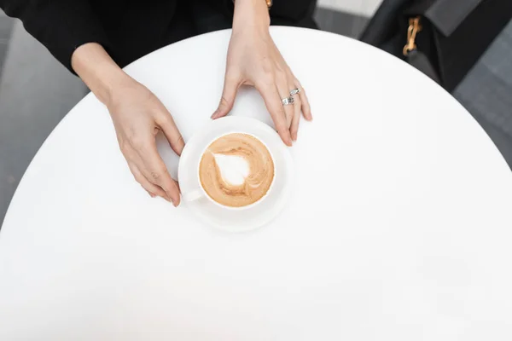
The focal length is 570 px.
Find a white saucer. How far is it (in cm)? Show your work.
Pixel: (230, 213)
Edges: (194, 134), (274, 217)
Apparent size = √((274 − 194)² + (217 − 134)²) = 115 px
Actual size ≈ 15.0 cm
Depth = focal length × actual size ÷ apparent size = 570 × 15.0 ÷ 115 = 74.3 cm
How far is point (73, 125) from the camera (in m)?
0.790
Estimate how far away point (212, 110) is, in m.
0.783
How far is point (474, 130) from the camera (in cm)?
75.4
